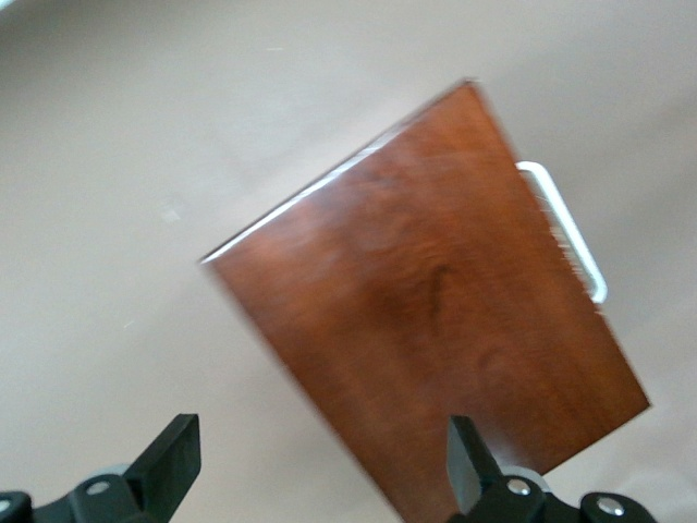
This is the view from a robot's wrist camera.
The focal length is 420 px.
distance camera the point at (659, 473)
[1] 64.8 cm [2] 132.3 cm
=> [1] 64.8 cm
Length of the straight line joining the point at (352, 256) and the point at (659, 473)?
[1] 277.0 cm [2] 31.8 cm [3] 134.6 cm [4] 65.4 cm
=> [4] 65.4 cm
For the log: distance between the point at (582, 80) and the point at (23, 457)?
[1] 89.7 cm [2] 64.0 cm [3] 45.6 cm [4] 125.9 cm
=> [1] 89.7 cm
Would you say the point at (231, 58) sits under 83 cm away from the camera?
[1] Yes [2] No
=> [1] Yes
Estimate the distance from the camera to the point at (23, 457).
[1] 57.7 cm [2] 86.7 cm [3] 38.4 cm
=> [1] 57.7 cm
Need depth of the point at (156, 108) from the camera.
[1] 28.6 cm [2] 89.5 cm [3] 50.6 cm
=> [3] 50.6 cm
